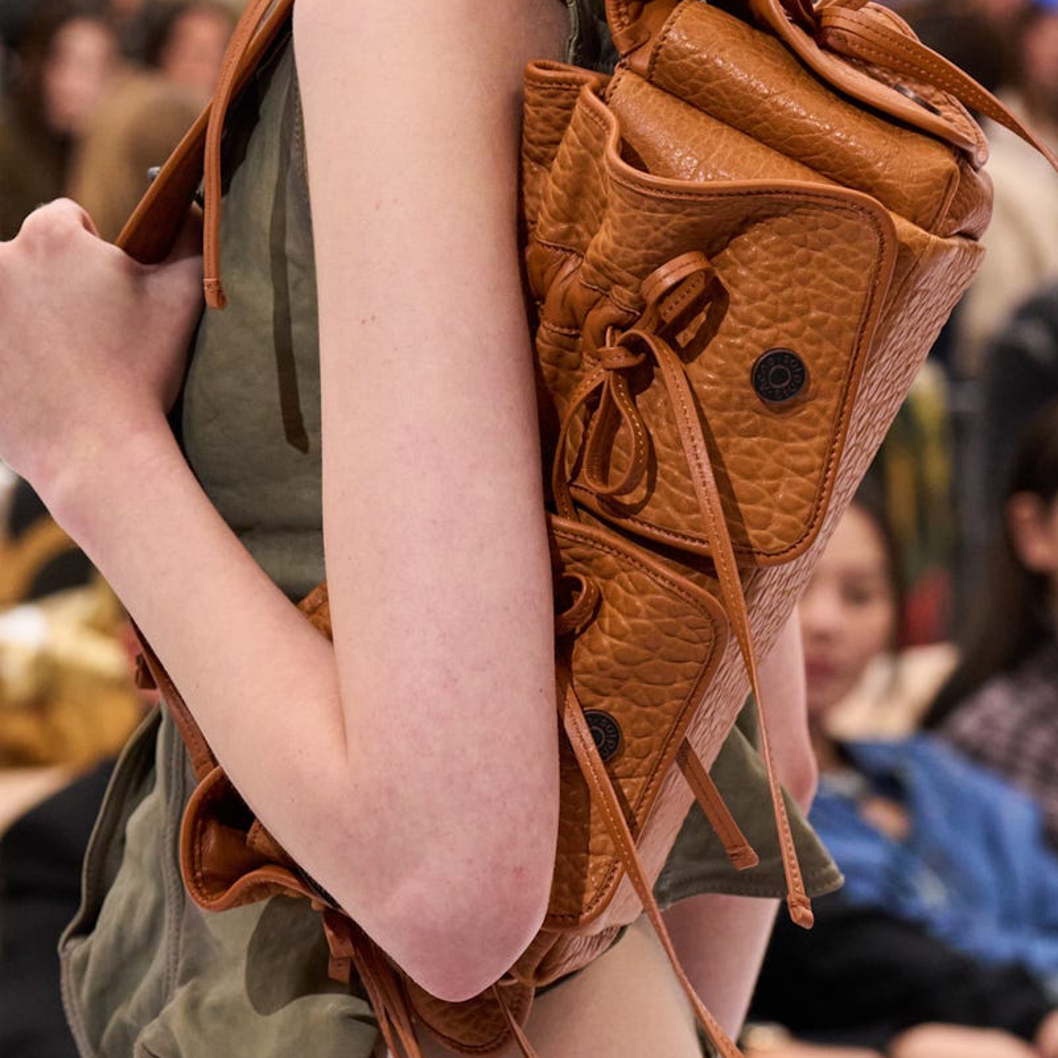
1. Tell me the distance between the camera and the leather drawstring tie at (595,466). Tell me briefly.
Estimated at 1.08 metres.
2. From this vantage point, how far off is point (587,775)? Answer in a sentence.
The depth is 1.08 metres.
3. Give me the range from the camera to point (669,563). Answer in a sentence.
I'd estimate 1.08 metres.
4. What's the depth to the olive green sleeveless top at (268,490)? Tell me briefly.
Close to 1.14 metres.
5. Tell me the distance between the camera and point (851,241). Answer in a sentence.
The depth is 1.04 metres.
